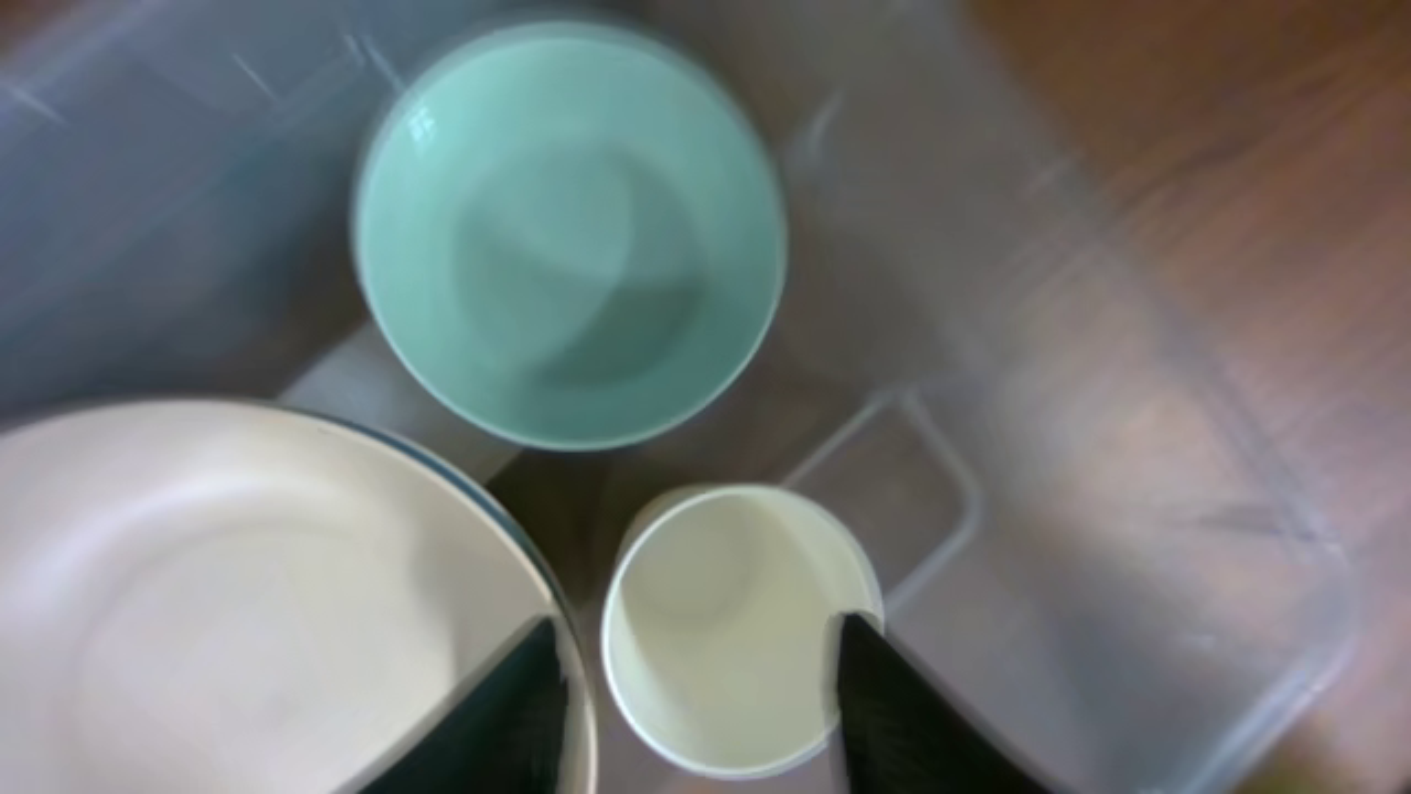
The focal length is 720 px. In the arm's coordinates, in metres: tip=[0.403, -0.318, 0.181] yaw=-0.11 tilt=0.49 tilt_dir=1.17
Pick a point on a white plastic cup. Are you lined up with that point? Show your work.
White plastic cup: pixel (741, 574)
Going straight down, the gripper lands at: (632, 491)
Gap right in the image ≈ 0.043 m
Gap up in the image ≈ -0.032 m
Image right, in the arm's axes = (cos(yaw), sin(yaw)) = (cos(-0.11), sin(-0.11)) = (0.994, -0.110)
Image up, in the arm's axes = (-sin(yaw), cos(yaw)) = (0.110, 0.994)
Move = gap right × image right + gap up × image up = 0.043 × (0.994, -0.110) + (-0.032) × (0.110, 0.994) = (0.039, -0.037) m
New position = tip + move = (0.403, -0.318) + (0.039, -0.037) = (0.442, -0.355) m
Length of the move = √(0.039² + (-0.037)²) = 0.054 m
Lined up (within 0.02 m)? 0.054 ≥ 0.02, so no
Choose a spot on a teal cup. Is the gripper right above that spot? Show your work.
Teal cup: pixel (569, 230)
Going straight down, the gripper lands at: (632, 491)
Gap right in the image ≈ -0.025 m
Gap up in the image ≈ 0.096 m
Image right, in the arm's axes = (cos(yaw), sin(yaw)) = (cos(-0.11), sin(-0.11)) = (0.994, -0.110)
Image up, in the arm's axes = (-sin(yaw), cos(yaw)) = (0.110, 0.994)
Move = gap right × image right + gap up × image up = -0.025 × (0.994, -0.110) + 0.096 × (0.110, 0.994) = (-0.014, 0.098) m
New position = tip + move = (0.403, -0.318) + (-0.014, 0.098) = (0.389, -0.220) m
Length of the move = √((-0.014)² + 0.098²) = 0.099 m
Lined up (within 0.02 m)? 0.099 ≥ 0.02, so no
